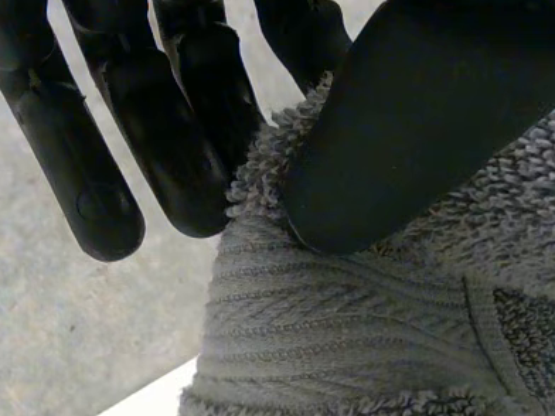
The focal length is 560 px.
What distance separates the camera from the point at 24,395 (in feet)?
1.907

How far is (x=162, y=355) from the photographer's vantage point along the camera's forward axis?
63.7 cm

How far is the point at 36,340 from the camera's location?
58.7 cm

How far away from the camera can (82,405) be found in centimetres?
60.3

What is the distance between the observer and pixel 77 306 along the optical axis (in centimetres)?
60.4

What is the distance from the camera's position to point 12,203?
1.910 ft

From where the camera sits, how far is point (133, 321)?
626mm

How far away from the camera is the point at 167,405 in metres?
0.549

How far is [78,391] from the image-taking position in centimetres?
60.2

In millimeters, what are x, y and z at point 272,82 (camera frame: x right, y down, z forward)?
(-6, -153, 695)
